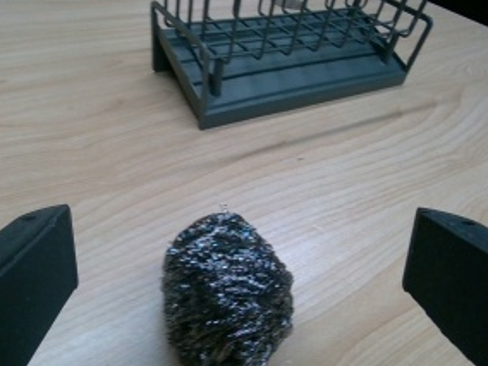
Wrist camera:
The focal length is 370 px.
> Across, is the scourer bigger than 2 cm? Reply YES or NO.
YES
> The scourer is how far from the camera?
13.1 cm
